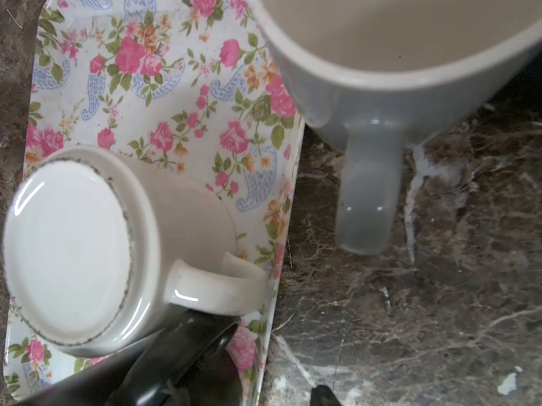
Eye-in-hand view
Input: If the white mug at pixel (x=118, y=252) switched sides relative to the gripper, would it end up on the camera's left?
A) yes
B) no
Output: B
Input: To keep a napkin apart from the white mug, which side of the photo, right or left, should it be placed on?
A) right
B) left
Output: A
